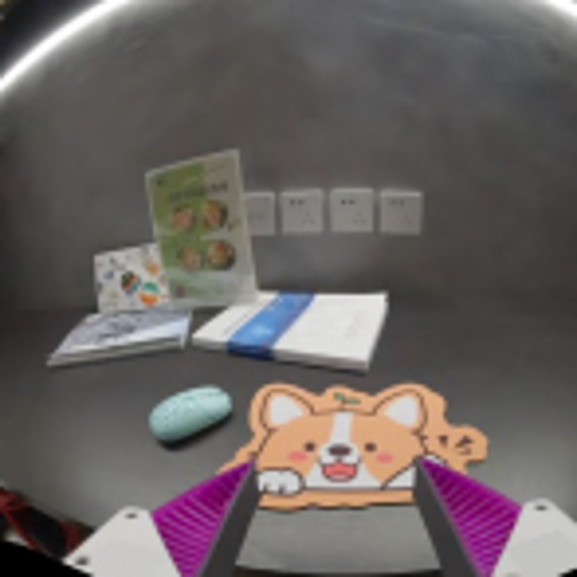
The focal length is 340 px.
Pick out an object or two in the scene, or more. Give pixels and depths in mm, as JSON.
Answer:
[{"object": "table", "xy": [555, 386], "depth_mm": 370}, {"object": "small cards", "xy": [131, 280], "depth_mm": 775}, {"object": "corgi-shaped mouse mat", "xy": [355, 433], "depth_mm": 344}, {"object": "pale green mouse", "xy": [190, 414], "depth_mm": 360}]

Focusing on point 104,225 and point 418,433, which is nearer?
point 418,433

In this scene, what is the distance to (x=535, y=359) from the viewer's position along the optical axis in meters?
0.447

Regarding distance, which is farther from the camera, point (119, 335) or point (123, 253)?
point (123, 253)

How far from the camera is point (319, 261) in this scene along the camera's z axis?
744 millimetres

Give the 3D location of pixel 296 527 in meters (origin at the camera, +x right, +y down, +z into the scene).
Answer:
(0.002, 0.200, 0.239)

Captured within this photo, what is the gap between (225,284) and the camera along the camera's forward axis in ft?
2.329

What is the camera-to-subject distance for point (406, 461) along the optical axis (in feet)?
0.965

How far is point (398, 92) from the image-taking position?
60.5cm

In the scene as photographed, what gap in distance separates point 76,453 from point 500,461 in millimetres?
492

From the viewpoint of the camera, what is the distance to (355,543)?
0.712ft

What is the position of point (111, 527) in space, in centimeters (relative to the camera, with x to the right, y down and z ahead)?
(-5.9, 7.1, 7.7)

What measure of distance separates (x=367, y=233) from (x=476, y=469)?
1.743ft

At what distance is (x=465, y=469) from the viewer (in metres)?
0.269

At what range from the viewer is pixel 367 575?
187 mm

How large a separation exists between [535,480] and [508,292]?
0.565 meters

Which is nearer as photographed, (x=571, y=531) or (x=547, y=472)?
(x=571, y=531)

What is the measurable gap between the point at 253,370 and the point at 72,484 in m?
0.308
